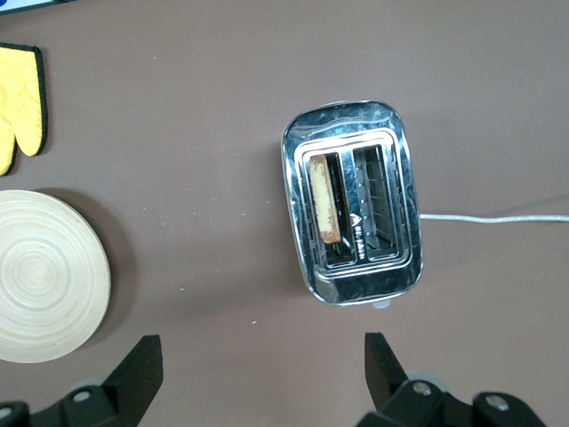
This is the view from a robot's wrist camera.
Moving the plate seen at <54, 264> over to the toaster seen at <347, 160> requires a horizontal shift in the frame to the right.
Toward the toaster, the plate seen at <54, 264> must move in the image in this vertical direction: up.
In terms of distance from the viewer, the toaster is, compared with the plate seen at <54, 264>, closer.
